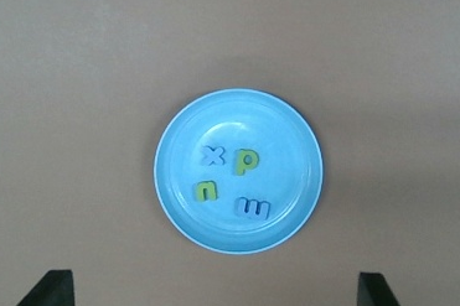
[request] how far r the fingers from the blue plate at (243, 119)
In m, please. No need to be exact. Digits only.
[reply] 0.43
